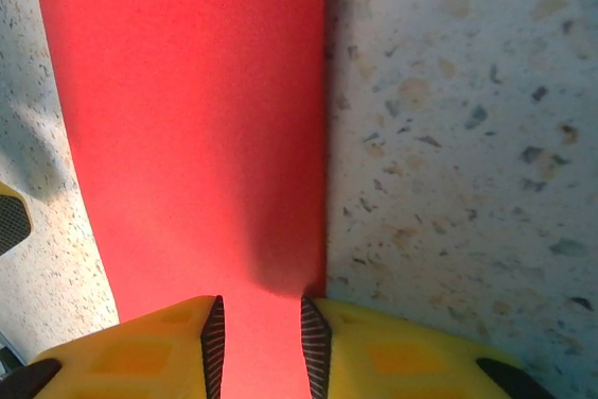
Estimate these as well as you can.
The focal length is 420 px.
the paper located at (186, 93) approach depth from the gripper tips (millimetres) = 22
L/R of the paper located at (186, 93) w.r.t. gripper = left
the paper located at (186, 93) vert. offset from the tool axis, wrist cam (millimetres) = up by 45
